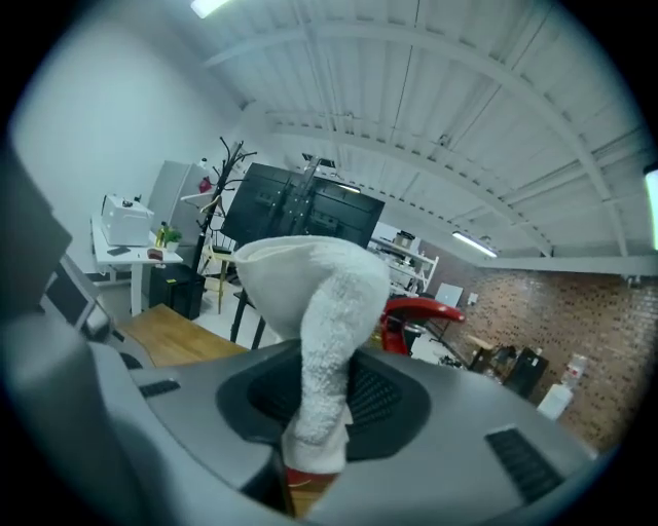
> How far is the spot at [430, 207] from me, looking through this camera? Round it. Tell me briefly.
9 feet.
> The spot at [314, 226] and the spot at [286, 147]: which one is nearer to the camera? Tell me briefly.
It's the spot at [314, 226].
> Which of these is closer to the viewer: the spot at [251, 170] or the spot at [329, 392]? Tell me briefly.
That's the spot at [329, 392].
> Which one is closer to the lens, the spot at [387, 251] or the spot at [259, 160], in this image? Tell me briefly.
The spot at [259, 160] is closer.
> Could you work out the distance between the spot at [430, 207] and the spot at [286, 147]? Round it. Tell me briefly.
Roughly 11 feet.
